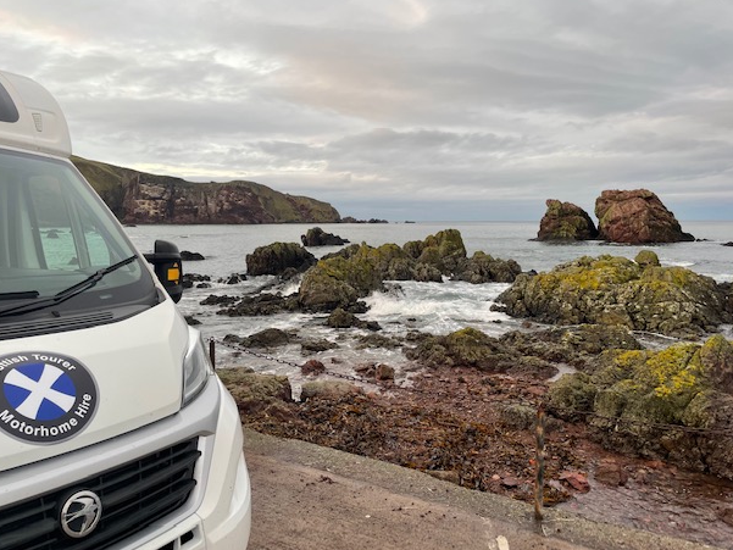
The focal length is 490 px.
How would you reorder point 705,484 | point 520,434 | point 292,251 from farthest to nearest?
point 292,251 > point 520,434 > point 705,484

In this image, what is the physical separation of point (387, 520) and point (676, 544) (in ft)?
8.08

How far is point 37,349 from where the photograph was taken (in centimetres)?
210

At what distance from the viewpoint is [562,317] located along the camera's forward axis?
22425 millimetres

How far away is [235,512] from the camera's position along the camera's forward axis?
2566 millimetres

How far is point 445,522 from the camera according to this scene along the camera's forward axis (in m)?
4.30

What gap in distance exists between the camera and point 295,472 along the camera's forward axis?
5216mm

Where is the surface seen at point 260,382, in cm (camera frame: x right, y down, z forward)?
(-206, 209, 948)

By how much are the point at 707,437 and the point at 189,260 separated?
57.8m

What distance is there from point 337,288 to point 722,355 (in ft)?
65.0

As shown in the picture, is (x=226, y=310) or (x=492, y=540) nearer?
(x=492, y=540)

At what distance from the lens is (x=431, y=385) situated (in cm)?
1332

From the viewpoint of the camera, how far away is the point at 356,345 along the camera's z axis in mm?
18349

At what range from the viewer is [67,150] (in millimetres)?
3548

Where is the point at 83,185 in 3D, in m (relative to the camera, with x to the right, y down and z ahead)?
(-1.99, -0.62, 3.46)

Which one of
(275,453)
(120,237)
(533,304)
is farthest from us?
(533,304)

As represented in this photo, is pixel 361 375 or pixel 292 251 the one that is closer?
pixel 361 375

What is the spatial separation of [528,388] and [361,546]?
32.9 ft

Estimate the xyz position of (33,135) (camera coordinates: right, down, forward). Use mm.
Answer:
(-2211, -923, 3278)

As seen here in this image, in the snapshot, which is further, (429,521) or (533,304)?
(533,304)

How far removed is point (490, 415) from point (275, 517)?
7.28m

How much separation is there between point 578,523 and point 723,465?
5026 millimetres

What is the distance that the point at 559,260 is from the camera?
188 feet
